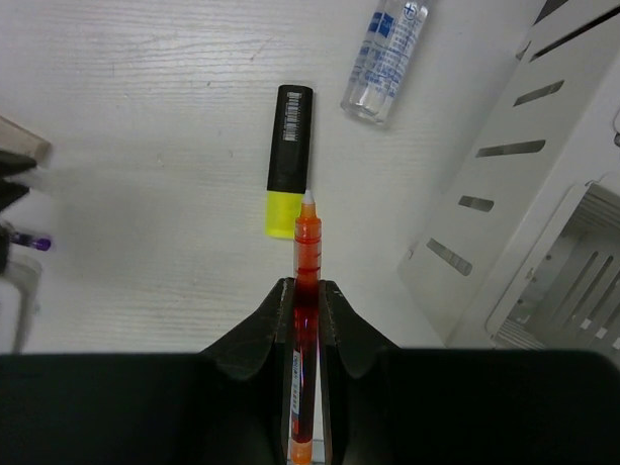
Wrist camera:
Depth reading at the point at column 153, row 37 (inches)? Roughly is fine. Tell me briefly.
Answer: Roughly 11 inches from the viewpoint.
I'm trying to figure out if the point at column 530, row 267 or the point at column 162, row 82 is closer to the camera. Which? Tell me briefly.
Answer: The nearer one is the point at column 530, row 267.
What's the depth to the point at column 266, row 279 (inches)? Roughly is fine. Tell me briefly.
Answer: Around 12 inches.
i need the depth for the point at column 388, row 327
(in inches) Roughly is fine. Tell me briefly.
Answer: That's 12 inches.
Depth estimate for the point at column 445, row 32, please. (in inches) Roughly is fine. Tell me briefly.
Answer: It's 11 inches away.
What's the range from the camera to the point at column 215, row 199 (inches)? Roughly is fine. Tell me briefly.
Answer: 11 inches from the camera.
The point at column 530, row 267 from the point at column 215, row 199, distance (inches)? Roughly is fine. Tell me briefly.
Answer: Roughly 8 inches in a straight line.
